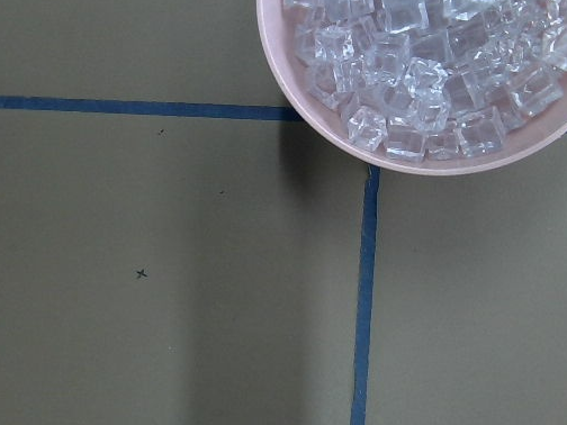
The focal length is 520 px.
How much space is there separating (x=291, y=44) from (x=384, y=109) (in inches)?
2.84

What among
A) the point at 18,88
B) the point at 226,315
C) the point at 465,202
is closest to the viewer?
the point at 465,202

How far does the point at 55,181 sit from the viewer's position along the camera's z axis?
1.347 ft

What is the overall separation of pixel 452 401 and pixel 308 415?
10.3 cm

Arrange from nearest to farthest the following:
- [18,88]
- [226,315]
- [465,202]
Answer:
[465,202] < [226,315] < [18,88]

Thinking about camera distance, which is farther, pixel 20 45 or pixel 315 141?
pixel 20 45

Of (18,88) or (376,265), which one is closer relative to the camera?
(376,265)

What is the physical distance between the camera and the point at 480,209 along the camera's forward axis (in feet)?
1.195

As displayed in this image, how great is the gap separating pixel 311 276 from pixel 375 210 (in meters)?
0.067

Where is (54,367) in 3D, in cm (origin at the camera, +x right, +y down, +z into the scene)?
(-17.4, 11.7, 40.8)

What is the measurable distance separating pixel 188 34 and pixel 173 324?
21.9 cm

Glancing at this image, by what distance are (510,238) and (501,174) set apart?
0.046 metres

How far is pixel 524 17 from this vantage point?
30.2 cm

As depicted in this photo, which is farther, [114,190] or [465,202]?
[114,190]

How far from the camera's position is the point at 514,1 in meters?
0.301

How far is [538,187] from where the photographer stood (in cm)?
35.9

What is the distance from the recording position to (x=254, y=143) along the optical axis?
38.8cm

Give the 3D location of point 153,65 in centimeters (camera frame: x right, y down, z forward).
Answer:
(-9.9, -11.2, 40.0)

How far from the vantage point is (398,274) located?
372mm

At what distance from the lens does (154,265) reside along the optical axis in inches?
15.69

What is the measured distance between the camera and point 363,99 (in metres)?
0.321

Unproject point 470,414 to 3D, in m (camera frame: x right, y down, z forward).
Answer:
(0.132, 0.143, 0.364)

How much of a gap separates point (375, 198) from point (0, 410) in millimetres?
329
